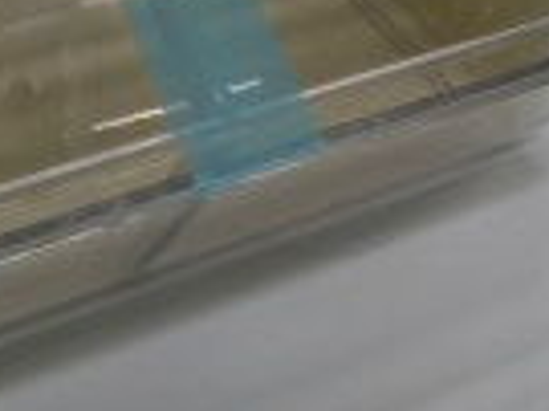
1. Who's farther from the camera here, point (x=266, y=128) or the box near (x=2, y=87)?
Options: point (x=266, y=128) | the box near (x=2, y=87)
the box near (x=2, y=87)
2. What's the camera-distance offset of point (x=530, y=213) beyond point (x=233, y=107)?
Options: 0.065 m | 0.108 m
0.108 m
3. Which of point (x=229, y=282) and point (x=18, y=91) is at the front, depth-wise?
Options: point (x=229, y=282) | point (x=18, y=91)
point (x=229, y=282)
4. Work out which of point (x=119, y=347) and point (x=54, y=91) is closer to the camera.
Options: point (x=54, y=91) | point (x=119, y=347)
point (x=119, y=347)
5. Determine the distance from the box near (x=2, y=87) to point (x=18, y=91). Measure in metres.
0.005 m
